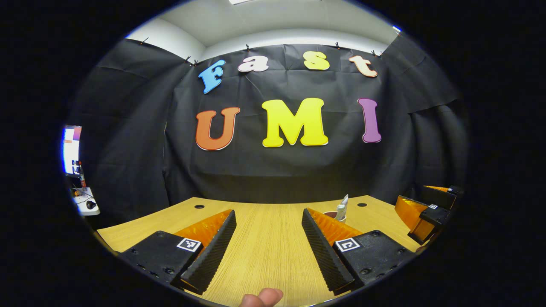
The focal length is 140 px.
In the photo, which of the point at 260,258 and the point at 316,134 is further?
the point at 316,134

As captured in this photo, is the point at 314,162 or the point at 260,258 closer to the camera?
the point at 260,258

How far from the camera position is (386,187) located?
392 millimetres

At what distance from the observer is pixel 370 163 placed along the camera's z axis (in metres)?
0.418

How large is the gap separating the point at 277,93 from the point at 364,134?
14.40 inches

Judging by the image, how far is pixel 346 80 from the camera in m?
0.411

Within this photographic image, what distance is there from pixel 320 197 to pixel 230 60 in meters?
0.793

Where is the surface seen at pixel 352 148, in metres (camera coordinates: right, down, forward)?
(0.286, -0.030, 0.423)

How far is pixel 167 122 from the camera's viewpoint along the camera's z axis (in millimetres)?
499

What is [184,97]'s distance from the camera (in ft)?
1.648

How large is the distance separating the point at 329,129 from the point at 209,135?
44.4cm

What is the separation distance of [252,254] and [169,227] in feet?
0.777

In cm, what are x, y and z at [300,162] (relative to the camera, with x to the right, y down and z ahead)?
(9.8, 2.5, 44.4)

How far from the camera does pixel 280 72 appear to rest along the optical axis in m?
0.451

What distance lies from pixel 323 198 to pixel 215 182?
0.407 meters

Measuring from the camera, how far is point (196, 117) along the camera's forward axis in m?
0.502

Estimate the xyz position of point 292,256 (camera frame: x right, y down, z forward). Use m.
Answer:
(0.039, 0.205, 0.180)

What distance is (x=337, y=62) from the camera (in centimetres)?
41.1

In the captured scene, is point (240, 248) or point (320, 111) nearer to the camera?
point (240, 248)

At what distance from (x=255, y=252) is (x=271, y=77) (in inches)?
24.28

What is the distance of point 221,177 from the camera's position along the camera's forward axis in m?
0.477
